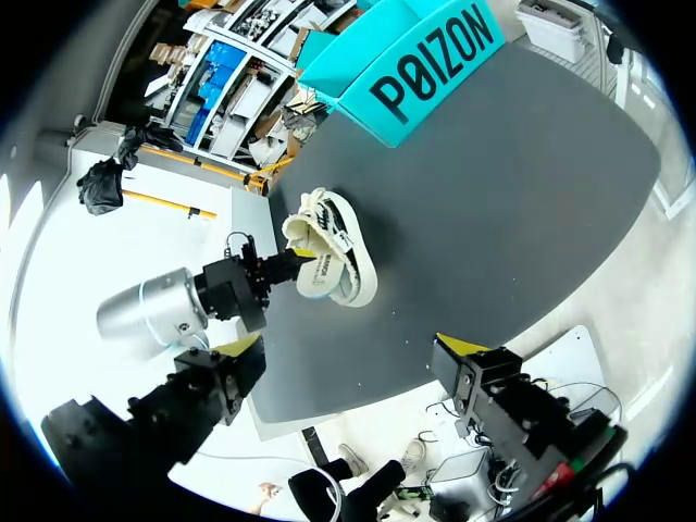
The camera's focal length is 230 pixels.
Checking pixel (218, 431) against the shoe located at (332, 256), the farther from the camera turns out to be pixel (218, 431).
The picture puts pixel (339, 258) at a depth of 35 centimeters.
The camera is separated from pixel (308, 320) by 48 centimeters.
